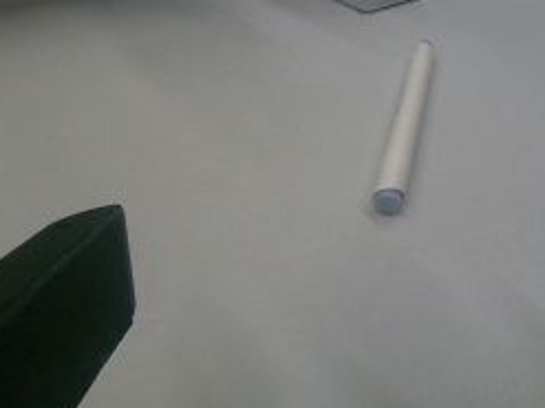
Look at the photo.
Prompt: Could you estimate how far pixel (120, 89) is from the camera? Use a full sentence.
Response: Pixel (120, 89) appears at a camera distance of 28 centimeters.

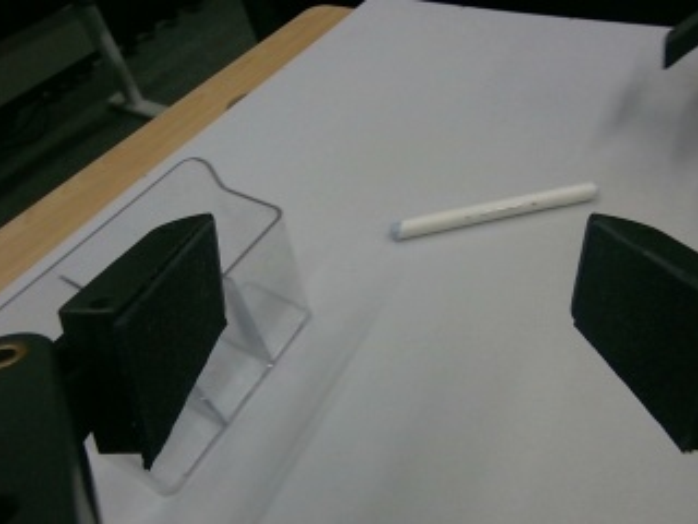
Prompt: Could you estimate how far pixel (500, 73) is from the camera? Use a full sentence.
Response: Pixel (500, 73) appears at a camera distance of 46 centimeters.

